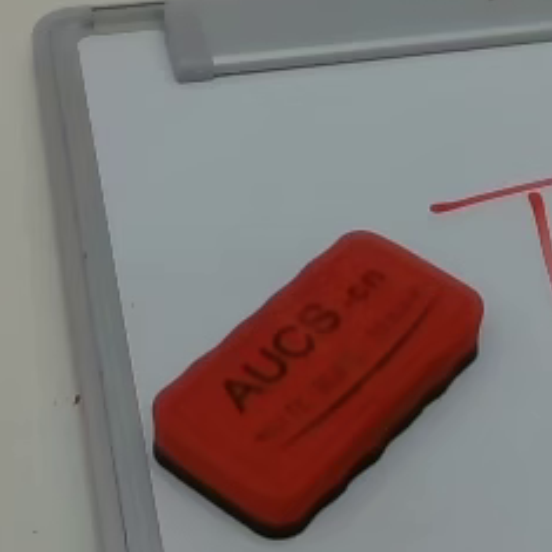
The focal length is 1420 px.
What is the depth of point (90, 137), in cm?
52.9
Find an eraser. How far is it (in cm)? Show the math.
Position in the image: (325, 374)
Edges: (256, 314), (383, 445)
Apparent size = sqrt((383 - 256)**2 + (445 - 314)**2) = 182 px
True size ~ 5.8 cm
Depth = focal length * true size / apparent size = 1420 * 5.8 / 182 = 45.3 cm
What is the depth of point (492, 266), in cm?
49.6
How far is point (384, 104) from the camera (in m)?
0.546
